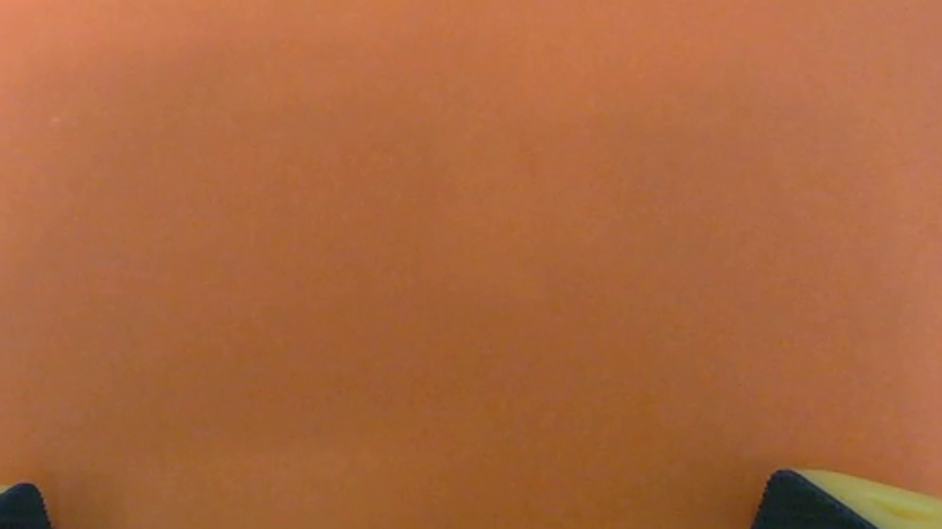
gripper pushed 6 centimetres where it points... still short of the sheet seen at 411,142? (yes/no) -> No.
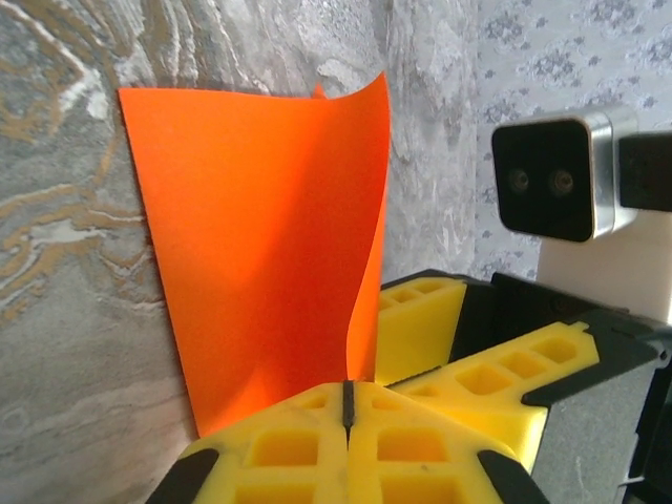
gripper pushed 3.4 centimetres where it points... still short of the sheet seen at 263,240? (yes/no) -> No.
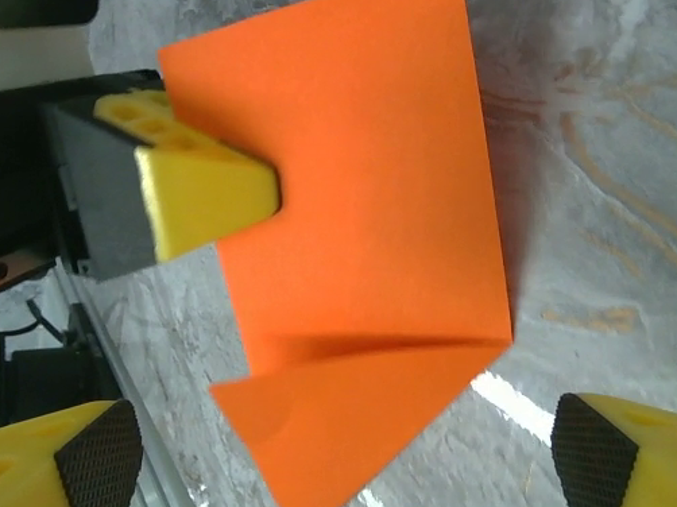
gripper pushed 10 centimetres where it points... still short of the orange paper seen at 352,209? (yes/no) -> No.
